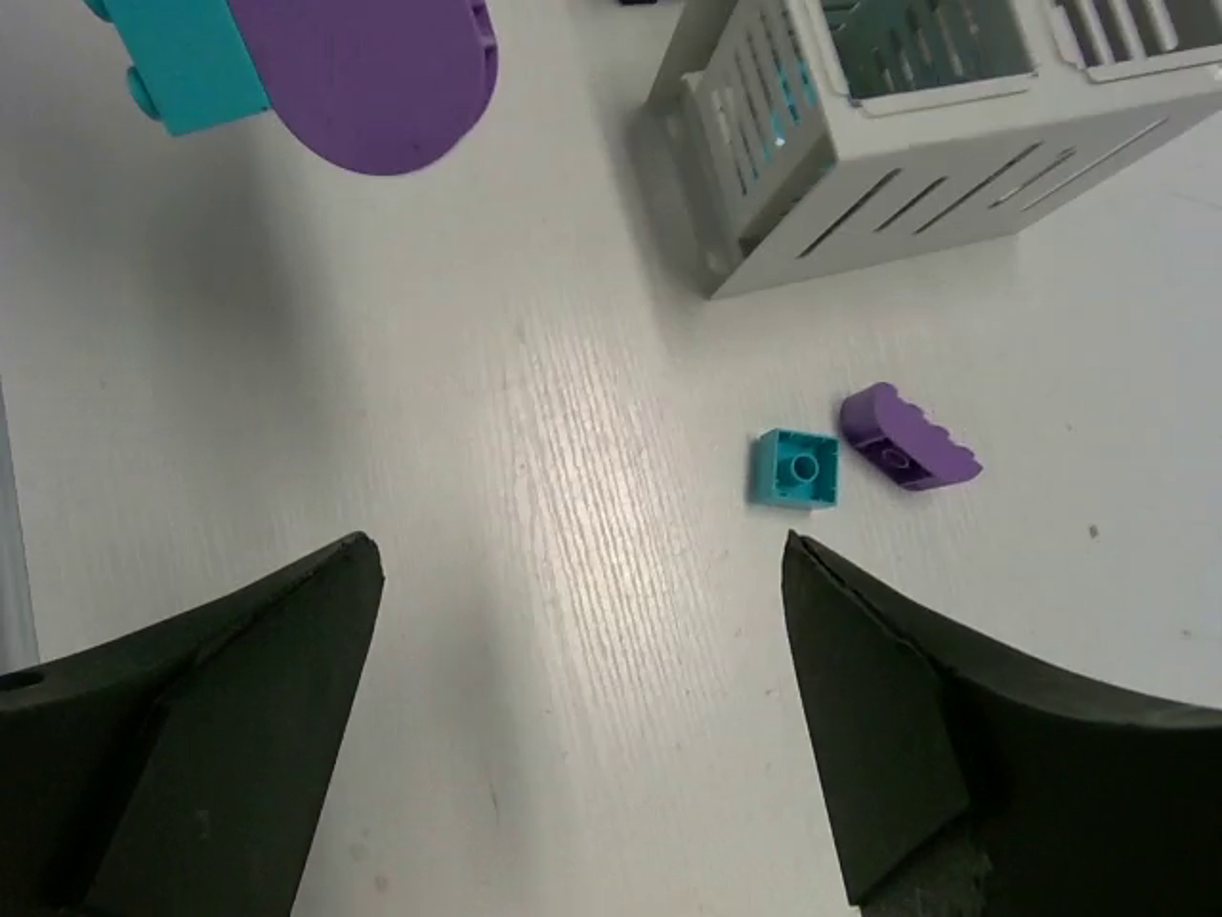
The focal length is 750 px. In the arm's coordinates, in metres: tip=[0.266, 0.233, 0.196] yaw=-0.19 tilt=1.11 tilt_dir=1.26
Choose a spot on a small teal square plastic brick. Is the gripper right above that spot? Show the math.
Small teal square plastic brick: at (795, 472)
Going straight down, the gripper lands at: (502, 591)
Gap right in the image ≈ 0.133 m
Gap up in the image ≈ 0.056 m
Image right, in the arm's axes = (cos(yaw), sin(yaw)) = (cos(-0.19), sin(-0.19)) = (0.982, -0.189)
Image up, in the arm's axes = (-sin(yaw), cos(yaw)) = (0.189, 0.982)
Move = gap right · image right + gap up · image up = 0.133 · (0.982, -0.189) + 0.056 · (0.189, 0.982) = (0.141, 0.030) m
Goal = tip + move = (0.266, 0.233) + (0.141, 0.030) = (0.407, 0.263) m
Distance to move = √(0.141² + 0.030²) = 0.144 m
Lined up (within 0.02 m)? 0.144 ≥ 0.02, so no
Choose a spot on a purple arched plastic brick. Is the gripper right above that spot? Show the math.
Purple arched plastic brick: at (379, 85)
Going straight down, the gripper lands at: (502, 591)
Gap right in the image ≈ -0.042 m
Gap up in the image ≈ 0.075 m
Image right, in the arm's axes = (cos(yaw), sin(yaw)) = (cos(-0.19), sin(-0.19)) = (0.982, -0.189)
Image up, in the arm's axes = (-sin(yaw), cos(yaw)) = (0.189, 0.982)
Move = gap right · image right + gap up · image up = -0.042 · (0.982, -0.189) + 0.075 · (0.189, 0.982) = (-0.027, 0.082) m
Goal = tip + move = (0.266, 0.233) + (-0.027, 0.082) = (0.239, 0.315) m
Distance to move = √((-0.027)² + 0.082²) = 0.086 m
Lined up (within 0.02 m)? 0.086 ≥ 0.02, so no
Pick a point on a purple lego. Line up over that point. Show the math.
Purple lego: at (884, 428)
Going straight down, the gripper lands at: (502, 591)
Gap right in the image ≈ 0.165 m
Gap up in the image ≈ 0.074 m
Image right, in the arm's axes = (cos(yaw), sin(yaw)) = (cos(-0.19), sin(-0.19)) = (0.982, -0.189)
Image up, in the arm's axes = (-sin(yaw), cos(yaw)) = (0.189, 0.982)
Move = gap right · image right + gap up · image up = 0.165 · (0.982, -0.189) + 0.074 · (0.189, 0.982) = (0.176, 0.041) m
Goal = tip + move = (0.266, 0.233) + (0.176, 0.041) = (0.442, 0.274) m
Distance to move = √(0.176² + 0.041²) = 0.181 m
Lined up before moving (within 0.02 m)? 0.181 ≥ 0.02, so no
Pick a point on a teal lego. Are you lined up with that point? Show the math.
Teal lego: at (193, 77)
Going straight down, the gripper lands at: (502, 591)
Gap right in the image ≈ -0.071 m
Gap up in the image ≈ 0.075 m
Image right, in the arm's axes = (cos(yaw), sin(yaw)) = (cos(-0.19), sin(-0.19)) = (0.982, -0.189)
Image up, in the arm's axes = (-sin(yaw), cos(yaw)) = (0.189, 0.982)
Move = gap right · image right + gap up · image up = -0.071 · (0.982, -0.189) + 0.075 · (0.189, 0.982) = (-0.056, 0.087) m
Goal = tip + move = (0.266, 0.233) + (-0.056, 0.087) = (0.210, 0.320) m
Distance to move = √((-0.056)² + 0.087²) = 0.103 m
Lined up (within 0.02 m)? 0.103 ≥ 0.02, so no
